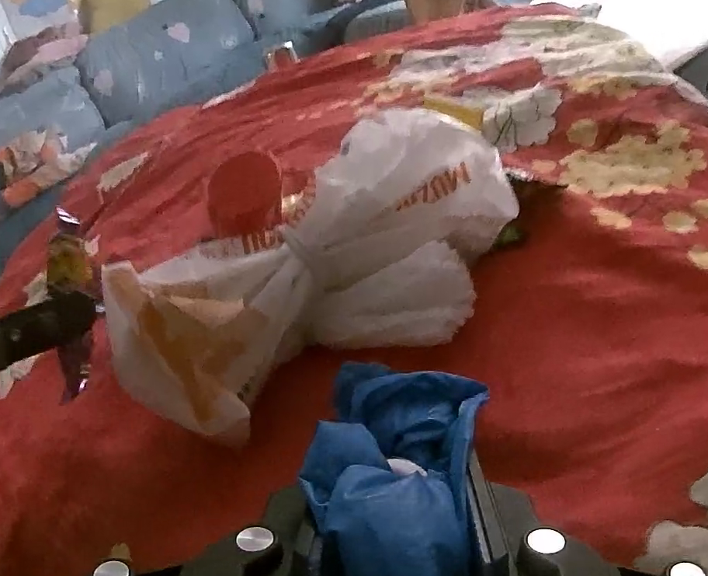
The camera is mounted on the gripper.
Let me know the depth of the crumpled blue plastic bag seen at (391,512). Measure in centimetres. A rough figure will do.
8 centimetres.
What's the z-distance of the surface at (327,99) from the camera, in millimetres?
464 millimetres.
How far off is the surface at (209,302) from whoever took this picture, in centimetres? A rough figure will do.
15 centimetres.
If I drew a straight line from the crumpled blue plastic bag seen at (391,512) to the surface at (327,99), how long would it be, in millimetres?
452 millimetres.
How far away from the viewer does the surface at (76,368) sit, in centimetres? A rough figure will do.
18 centimetres.
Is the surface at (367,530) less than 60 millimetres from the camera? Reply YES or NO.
NO.
